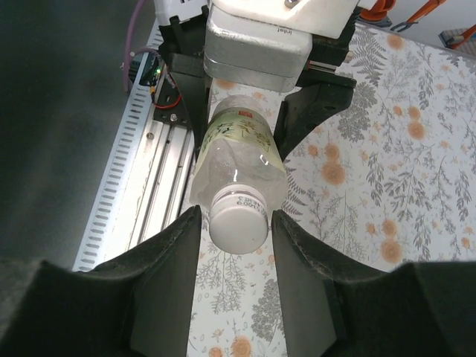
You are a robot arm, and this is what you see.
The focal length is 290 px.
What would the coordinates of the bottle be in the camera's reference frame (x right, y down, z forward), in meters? [0.001, 0.002, 0.159]
